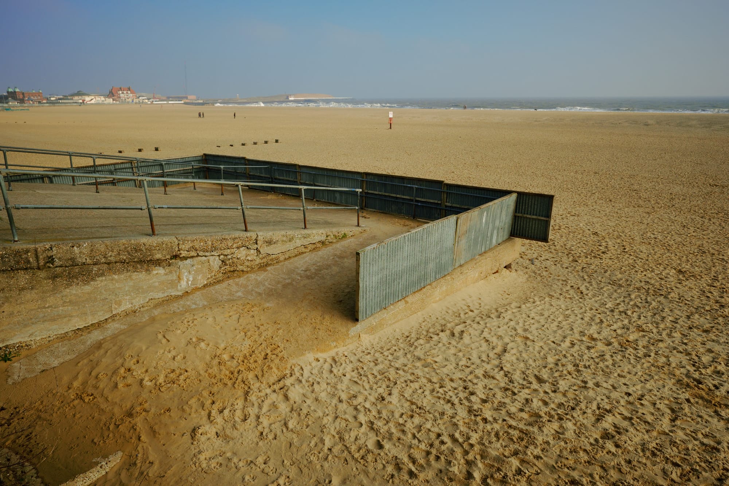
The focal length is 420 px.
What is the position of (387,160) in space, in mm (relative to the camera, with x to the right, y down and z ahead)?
(1376, -4896, 25078)

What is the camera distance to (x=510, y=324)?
24.9 feet

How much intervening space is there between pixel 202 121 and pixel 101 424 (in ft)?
196

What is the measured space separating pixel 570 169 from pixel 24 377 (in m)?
24.2

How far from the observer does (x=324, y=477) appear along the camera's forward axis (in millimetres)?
4195

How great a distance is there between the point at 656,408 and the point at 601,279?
16.0 feet

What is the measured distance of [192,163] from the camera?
46.6 ft

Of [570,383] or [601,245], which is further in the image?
[601,245]

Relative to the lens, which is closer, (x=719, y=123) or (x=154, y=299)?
(x=154, y=299)

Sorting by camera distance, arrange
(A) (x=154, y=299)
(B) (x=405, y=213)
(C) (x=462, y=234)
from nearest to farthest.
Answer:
(A) (x=154, y=299), (C) (x=462, y=234), (B) (x=405, y=213)

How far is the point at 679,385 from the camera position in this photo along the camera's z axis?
19.6 ft

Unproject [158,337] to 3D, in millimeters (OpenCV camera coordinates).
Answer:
(-2841, 1301, 5816)

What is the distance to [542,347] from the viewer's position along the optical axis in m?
6.86

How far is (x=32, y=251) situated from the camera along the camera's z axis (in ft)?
18.3

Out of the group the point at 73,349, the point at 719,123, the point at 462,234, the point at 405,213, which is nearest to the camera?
the point at 73,349

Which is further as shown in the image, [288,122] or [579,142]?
[288,122]

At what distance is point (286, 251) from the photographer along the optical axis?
8352 mm

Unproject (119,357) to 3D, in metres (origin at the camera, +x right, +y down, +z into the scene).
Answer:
(-3.16, 1.47, 5.43)

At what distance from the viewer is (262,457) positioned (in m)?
4.40

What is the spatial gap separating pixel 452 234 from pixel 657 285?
5165 mm

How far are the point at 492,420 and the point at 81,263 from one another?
5.85m

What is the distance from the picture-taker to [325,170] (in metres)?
13.3

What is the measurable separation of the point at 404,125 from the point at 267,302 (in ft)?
157
